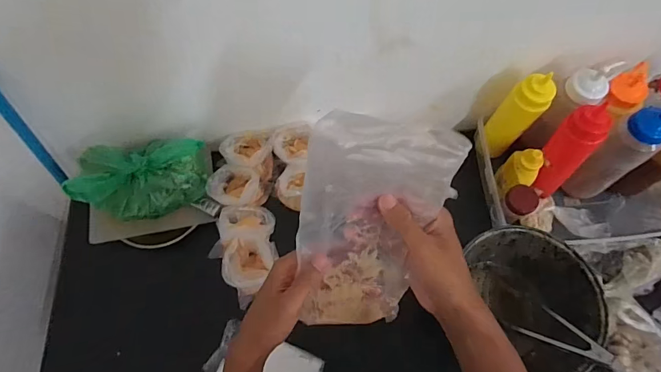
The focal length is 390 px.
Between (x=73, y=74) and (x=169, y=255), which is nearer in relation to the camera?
(x=73, y=74)

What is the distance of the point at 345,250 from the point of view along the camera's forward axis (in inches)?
15.37

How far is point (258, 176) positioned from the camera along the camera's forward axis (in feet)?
2.541

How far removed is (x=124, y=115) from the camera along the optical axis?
0.702 metres

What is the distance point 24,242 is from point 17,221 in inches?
2.12

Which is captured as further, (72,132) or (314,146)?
(72,132)

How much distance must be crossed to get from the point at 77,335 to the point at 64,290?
89mm

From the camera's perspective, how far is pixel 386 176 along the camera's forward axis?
34.9 cm

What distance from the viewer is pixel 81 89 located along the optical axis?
25.48 inches

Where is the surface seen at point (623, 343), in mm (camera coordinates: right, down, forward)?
(497, 268, 658)

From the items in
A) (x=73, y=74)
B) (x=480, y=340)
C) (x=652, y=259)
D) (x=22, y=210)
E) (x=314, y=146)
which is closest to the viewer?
(x=314, y=146)

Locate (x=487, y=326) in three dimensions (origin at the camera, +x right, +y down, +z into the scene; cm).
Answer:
(14.1, 12.7, 34.9)

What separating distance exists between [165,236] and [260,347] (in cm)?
47.8

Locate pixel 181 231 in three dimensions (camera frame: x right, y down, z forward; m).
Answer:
(-0.296, 0.090, 0.770)

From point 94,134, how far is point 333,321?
23.45 inches

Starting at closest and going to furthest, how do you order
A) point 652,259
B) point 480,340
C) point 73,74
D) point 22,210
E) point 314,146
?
point 314,146
point 480,340
point 73,74
point 652,259
point 22,210

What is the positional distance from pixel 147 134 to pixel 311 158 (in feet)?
1.795

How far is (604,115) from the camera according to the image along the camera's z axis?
23.06 inches

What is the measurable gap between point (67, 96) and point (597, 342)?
92.2 cm

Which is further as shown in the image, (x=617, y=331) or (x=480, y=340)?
(x=617, y=331)

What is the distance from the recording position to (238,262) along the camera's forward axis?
2.258ft

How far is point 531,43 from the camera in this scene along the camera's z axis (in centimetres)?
65.1

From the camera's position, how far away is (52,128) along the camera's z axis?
71.3 centimetres
